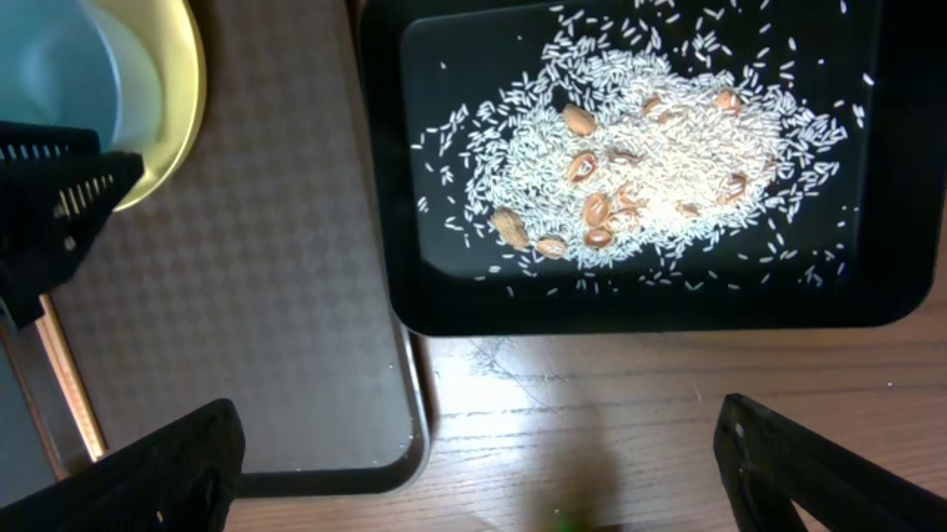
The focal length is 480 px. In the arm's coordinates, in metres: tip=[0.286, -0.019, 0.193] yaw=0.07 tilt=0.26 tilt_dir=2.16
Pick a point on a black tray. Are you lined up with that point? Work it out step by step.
Black tray: pixel (419, 34)
Where the gripper would land: (515, 254)
Gap right in the picture ≈ -0.056 m
Gap up in the picture ≈ 0.126 m
Picture right, in the arm's axes = (cos(yaw), sin(yaw)) = (cos(0.07), sin(0.07)) = (0.998, 0.070)
Picture up, in the arm's axes = (-sin(yaw), cos(yaw)) = (-0.070, 0.998)
Move = gap right * picture right + gap up * picture up = -0.056 * (0.998, 0.070) + 0.126 * (-0.070, 0.998) = (-0.065, 0.122) m
Target = tip + move = (0.286, -0.019) + (-0.065, 0.122) = (0.221, 0.103) m
Length of the move = sqrt((-0.065)^2 + 0.122^2) = 0.138 m
Lined up (within 0.02 m)? 0.138 >= 0.02, so no
